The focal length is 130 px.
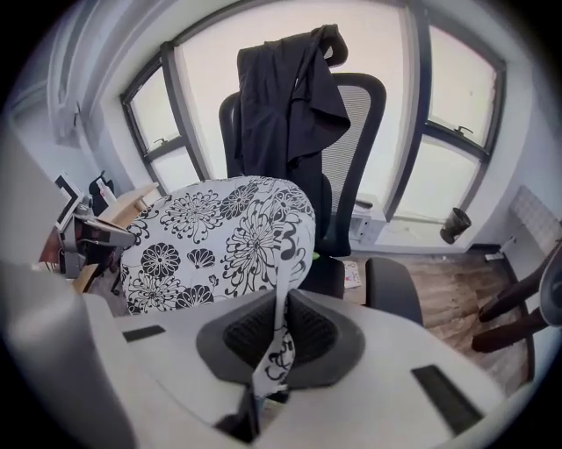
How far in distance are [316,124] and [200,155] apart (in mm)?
1119

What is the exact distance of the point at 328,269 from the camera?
0.421 meters

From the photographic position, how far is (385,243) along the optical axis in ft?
2.907

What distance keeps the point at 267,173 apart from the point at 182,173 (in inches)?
53.86

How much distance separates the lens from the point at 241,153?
1.270 feet

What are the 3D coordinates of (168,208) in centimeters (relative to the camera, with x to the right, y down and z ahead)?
(-23.2, -3.5, 21.4)

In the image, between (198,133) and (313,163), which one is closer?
(313,163)

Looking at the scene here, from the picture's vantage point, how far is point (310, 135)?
0.294 meters

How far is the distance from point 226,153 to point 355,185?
1.451 feet

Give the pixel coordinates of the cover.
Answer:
[279, 341]

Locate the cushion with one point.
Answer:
(219,237)

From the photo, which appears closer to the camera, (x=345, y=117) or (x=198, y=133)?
(x=345, y=117)

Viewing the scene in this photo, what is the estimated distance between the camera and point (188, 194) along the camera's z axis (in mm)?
231

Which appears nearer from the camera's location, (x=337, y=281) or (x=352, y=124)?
(x=352, y=124)

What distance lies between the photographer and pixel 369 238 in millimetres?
856

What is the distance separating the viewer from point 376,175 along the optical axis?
83.3 centimetres

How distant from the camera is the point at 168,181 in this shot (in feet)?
4.206

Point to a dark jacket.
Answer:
[285, 96]

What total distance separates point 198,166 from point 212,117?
42.0 centimetres

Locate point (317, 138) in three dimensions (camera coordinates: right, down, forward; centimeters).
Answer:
(8.2, -22.0, 29.2)
